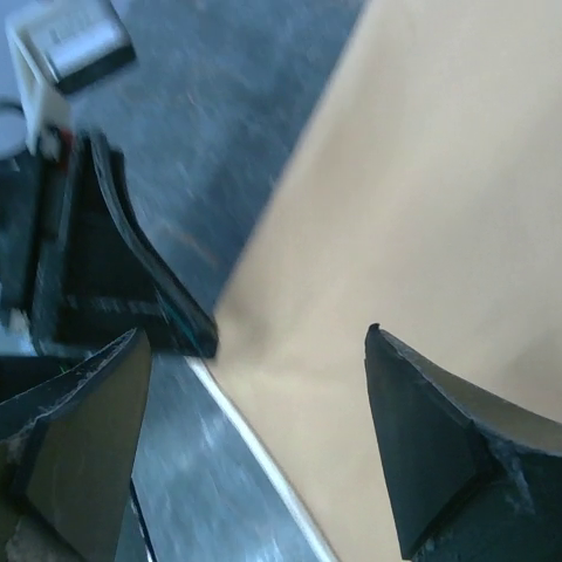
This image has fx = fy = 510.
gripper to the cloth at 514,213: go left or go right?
Right
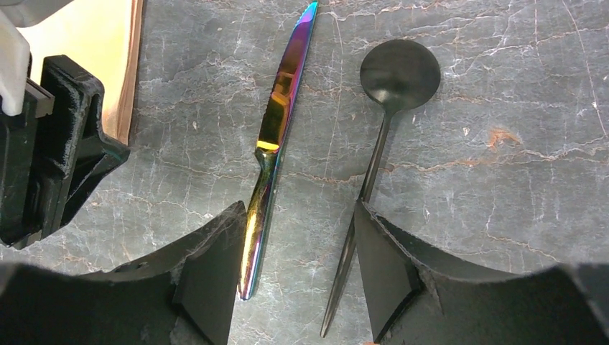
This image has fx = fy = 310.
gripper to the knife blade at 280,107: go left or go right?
Left
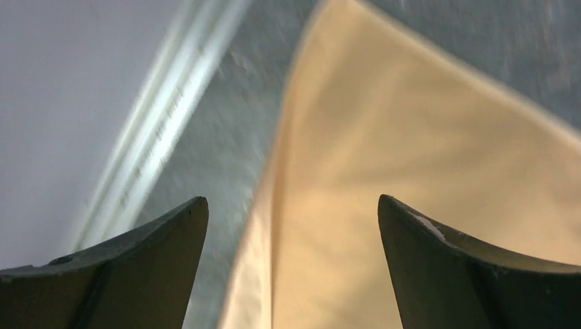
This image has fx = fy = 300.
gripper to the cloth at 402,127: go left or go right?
Right
